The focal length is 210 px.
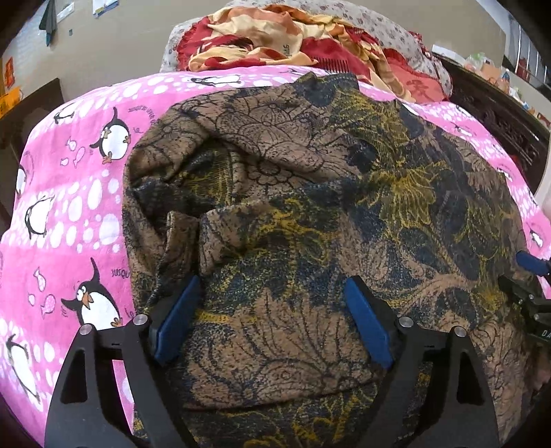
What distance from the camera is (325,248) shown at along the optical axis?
115mm

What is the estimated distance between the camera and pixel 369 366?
77 mm

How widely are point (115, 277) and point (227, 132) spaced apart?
11.9 centimetres

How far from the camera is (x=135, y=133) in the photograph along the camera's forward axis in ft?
0.43

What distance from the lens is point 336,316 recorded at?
96 millimetres

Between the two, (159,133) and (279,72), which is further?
(279,72)

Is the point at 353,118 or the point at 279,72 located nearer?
the point at 353,118

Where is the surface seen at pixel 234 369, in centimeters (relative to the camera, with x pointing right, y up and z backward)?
(-1.7, -6.3, -7.6)

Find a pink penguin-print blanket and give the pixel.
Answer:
(79,192)

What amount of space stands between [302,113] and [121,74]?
131.8 centimetres

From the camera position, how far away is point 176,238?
0.10 m

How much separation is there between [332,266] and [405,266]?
0.154 feet

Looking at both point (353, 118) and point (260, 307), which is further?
point (353, 118)

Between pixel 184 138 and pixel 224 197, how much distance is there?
49mm

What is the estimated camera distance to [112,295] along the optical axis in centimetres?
9.6

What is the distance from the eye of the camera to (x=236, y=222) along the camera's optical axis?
0.11m

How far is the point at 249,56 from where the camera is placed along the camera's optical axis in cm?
29.1

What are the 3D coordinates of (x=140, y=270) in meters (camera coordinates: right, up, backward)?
(-0.067, -0.023, -0.090)
